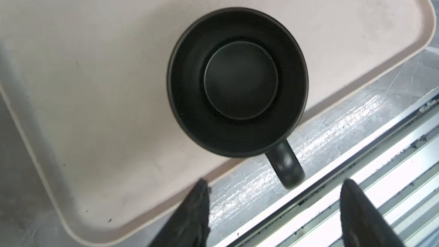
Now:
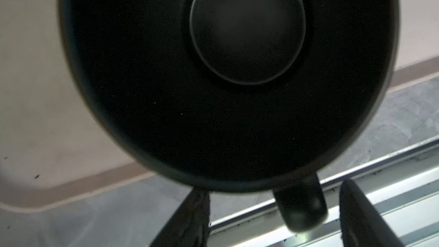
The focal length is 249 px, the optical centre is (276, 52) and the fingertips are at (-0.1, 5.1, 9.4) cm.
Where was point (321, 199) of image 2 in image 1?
[299, 167]
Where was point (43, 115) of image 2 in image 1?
[110, 173]
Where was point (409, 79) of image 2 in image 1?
[350, 91]
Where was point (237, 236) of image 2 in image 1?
[258, 240]
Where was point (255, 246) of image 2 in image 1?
[272, 244]
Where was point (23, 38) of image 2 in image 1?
[94, 121]
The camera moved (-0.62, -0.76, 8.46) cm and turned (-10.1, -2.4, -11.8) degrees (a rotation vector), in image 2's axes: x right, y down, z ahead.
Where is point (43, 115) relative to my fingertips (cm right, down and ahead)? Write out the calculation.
In image 1: (110, 173)
Lens distortion: small
Without the rotation = (110, 173) rotated by (10.1, 2.4, 11.8) degrees = (118, 89)
Disparity in x = 118 - 43 = 75 px
Pixels from centre = 118 - 276 = -158 px
Depth = (focal length * move right - pixels from centre * move ahead) / disparity = (249 * (-0.62) - (-158) * 8.46) / 75 = (-154.38 - (-1336.68)) / 75 = 1182.3 / 75 = 15.8 cm
Right of the camera ≈ -14.8 cm
Down from the camera ≈ 3.7 cm
From the fingertips = (right, down, depth) - fingertips = (-14.8, 3.7, 15.8) - (-0.1, 5.1, 9.4) = (-14.7, -1.4, 6.4) cm
Between the fingers? no
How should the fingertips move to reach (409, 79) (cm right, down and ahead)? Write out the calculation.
In image 1: (350, 91)
Lens distortion: small
Without the rotation = (350, 91) rotated by (10.1, 2.4, 11.8) degrees = (355, 63)
Disparity in x = 355 - 409 = -54 px
Pixels from centre = 355 - 276 = 79 px
Depth = (focal length * move right - pixels from centre * move ahead) / disparity = (249 * (-0.62) - 79 * 8.46) / (-54) = (-154.38 - 668.34) / (-54) = -822.72 / (-54) = 15.2 cm
Right of the camera ≈ 8.2 cm
Down from the camera ≈ 1.5 cm
From the fingertips = (right, down, depth) - fingertips = (8.2, 1.5, 15.2) - (-0.1, 5.1, 9.4) = (8.3, -3.6, 5.8) cm
Between the fingers? no
